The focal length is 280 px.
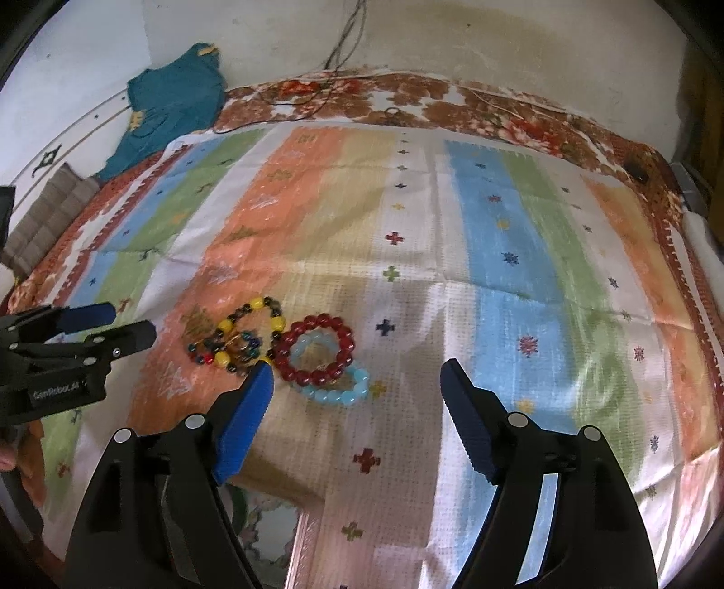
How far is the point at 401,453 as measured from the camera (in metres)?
0.177

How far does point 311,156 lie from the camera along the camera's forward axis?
16.89 inches

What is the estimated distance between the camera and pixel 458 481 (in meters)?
0.159

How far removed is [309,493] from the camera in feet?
0.542

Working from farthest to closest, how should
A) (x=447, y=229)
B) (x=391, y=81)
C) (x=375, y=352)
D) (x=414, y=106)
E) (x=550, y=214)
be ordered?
(x=391, y=81), (x=414, y=106), (x=550, y=214), (x=447, y=229), (x=375, y=352)

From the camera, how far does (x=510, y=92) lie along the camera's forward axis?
573mm

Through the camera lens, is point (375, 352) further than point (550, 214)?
No

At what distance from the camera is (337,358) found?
21.4 cm

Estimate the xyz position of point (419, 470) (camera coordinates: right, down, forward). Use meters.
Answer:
(0.041, 0.123, 0.166)

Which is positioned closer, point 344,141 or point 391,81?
point 344,141

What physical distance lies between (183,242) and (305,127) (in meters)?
0.366

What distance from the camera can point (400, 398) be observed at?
0.204 meters

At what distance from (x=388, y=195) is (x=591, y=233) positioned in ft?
1.126

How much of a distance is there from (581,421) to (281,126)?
2.350ft

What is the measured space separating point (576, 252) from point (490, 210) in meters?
0.143

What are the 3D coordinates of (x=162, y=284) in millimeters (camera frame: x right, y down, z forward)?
(-241, -14, 275)

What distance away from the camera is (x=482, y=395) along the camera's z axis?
8.6 cm
